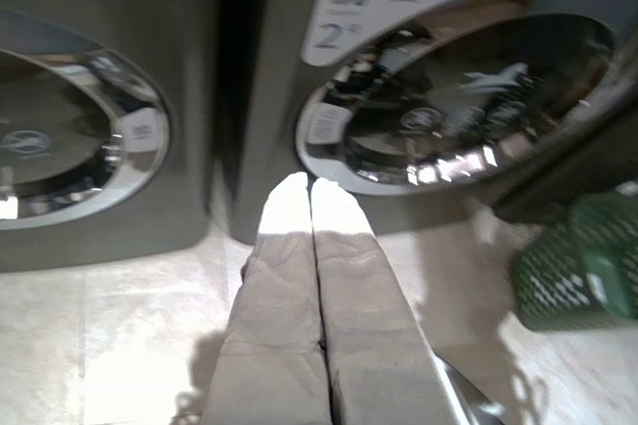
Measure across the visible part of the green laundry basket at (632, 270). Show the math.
Real size ≈ 30.4 cm
Opposite edges: (626, 189), (637, 322)
Size in the image = √((637 − 626)² + (322 − 189)²) = 133 px
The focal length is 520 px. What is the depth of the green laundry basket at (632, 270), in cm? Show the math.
Distance from the camera = focal length × real size / size in the image = 520 × 30.4 / 133 = 118.9 cm
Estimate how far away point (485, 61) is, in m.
0.702
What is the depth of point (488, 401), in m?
1.220
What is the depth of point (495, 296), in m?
1.316
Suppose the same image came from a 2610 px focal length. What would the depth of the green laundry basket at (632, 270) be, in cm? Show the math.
Distance from the camera = focal length × real size / size in the image = 2610 × 30.4 / 133 = 596.6 cm
